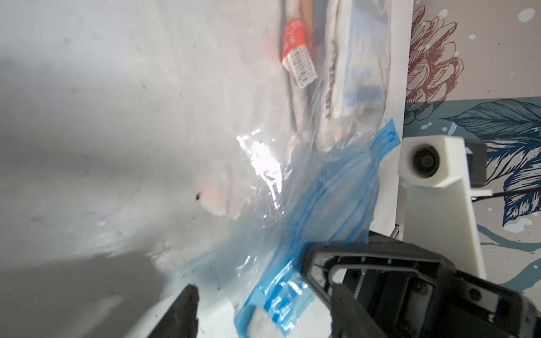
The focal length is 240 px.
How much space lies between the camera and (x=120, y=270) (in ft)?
0.275

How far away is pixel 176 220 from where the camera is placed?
0.099 m

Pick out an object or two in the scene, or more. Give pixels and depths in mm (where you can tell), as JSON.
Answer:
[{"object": "red tag", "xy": [295, 38], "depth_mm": 139}, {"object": "blue zip strip", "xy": [314, 198]}]

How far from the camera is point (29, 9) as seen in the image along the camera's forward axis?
55 mm

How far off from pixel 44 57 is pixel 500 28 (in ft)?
2.446

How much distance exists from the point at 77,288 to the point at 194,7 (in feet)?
0.321

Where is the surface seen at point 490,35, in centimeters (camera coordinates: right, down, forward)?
(46.9, -26.8, 52.2)

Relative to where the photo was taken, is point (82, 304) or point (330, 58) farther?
point (330, 58)

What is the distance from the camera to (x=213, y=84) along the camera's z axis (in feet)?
0.336

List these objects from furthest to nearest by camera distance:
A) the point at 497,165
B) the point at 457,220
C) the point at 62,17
the point at 497,165
the point at 457,220
the point at 62,17

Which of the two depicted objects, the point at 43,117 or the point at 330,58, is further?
the point at 330,58

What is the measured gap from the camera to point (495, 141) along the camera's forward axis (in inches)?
20.92

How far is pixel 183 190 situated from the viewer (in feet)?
0.326

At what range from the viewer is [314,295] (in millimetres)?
144

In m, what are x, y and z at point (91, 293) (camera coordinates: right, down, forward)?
(-0.057, 0.037, 0.077)

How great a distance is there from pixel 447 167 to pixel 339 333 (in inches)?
4.87

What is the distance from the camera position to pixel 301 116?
0.521 feet

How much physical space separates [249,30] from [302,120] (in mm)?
64
